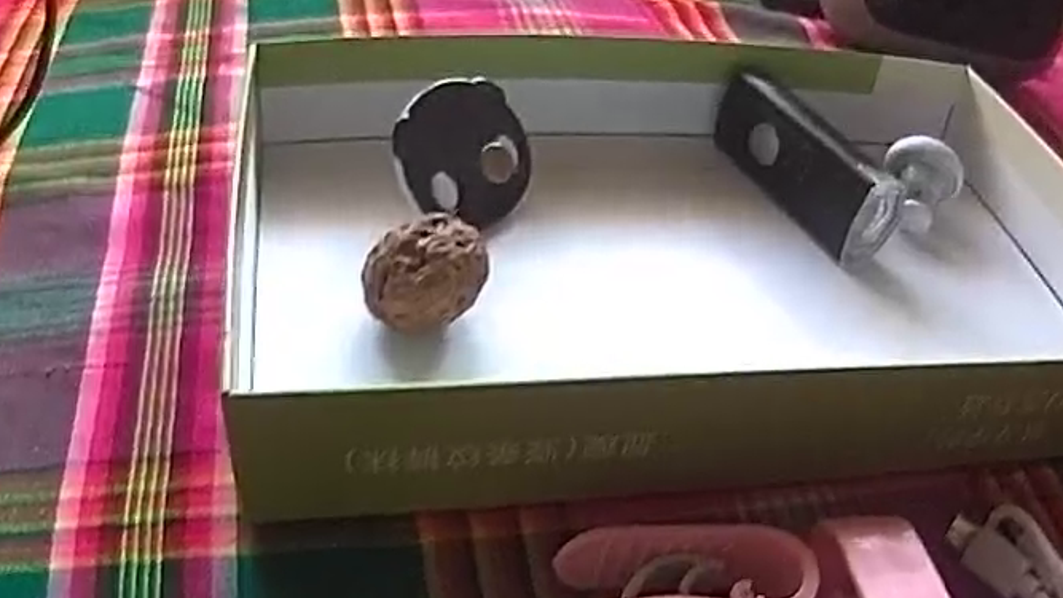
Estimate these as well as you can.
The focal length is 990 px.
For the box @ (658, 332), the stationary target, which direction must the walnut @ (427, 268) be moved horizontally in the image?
right
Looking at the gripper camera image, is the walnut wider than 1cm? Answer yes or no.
yes
